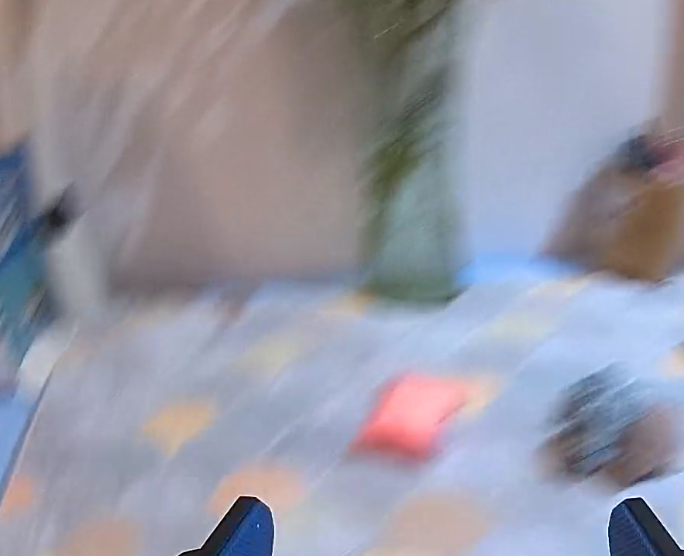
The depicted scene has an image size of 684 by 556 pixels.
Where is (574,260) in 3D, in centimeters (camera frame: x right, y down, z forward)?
(25.0, -2.6, 47.7)

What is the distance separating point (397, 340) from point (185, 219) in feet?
0.82

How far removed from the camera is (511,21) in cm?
38.3

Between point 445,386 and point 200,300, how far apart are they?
0.855ft

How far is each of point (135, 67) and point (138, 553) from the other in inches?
15.77

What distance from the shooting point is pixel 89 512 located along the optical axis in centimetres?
23.4

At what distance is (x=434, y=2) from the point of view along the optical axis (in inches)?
12.34

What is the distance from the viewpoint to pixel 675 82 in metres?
0.39

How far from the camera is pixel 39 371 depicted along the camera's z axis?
371 millimetres

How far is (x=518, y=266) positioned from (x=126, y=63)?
17.47 inches

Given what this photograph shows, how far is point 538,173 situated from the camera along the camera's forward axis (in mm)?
447

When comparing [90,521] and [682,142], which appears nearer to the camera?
[90,521]

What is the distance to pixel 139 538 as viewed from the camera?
0.709 feet

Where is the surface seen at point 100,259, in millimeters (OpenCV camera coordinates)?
(-264, -32, 473)

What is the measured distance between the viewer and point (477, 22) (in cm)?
38.5

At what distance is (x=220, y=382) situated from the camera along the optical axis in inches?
13.12

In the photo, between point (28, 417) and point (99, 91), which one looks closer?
point (28, 417)

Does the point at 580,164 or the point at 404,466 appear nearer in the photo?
the point at 404,466

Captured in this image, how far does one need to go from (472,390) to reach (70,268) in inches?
14.58

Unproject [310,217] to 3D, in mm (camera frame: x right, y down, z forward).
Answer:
(-32, -60, 466)

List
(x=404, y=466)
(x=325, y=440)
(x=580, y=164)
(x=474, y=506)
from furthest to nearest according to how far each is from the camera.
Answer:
(x=580, y=164) → (x=325, y=440) → (x=404, y=466) → (x=474, y=506)

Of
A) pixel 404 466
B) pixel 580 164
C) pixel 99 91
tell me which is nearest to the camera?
pixel 404 466

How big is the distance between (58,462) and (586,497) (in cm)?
33.7
